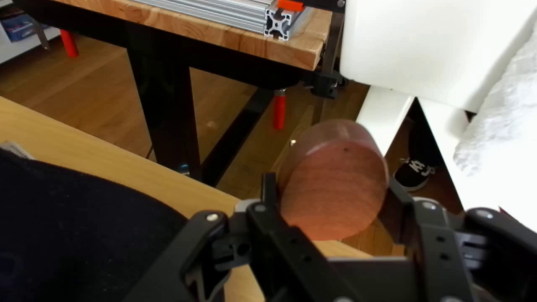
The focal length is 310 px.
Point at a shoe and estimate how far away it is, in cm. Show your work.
Location: (413, 173)
Endpoints: (402, 164), (425, 183)
Apparent span = √((425 - 402)² + (183 - 164)²) = 30 px
Physical span ≈ 12.6 cm
Distance = focal length × physical span / apparent span = 310 × 12.6 / 30 = 130.2 cm
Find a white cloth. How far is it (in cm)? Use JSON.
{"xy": [503, 121], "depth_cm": 17.9}
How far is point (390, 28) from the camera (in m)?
0.194
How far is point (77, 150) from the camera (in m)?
0.249
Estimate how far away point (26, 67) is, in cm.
160.4
